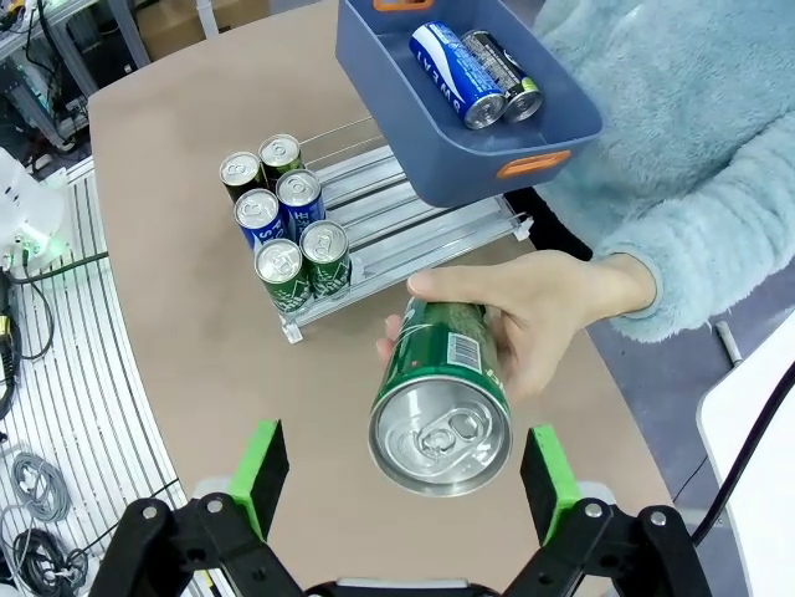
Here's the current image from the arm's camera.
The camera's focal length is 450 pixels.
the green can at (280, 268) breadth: 1.8 inches
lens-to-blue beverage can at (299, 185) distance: 19.4 inches
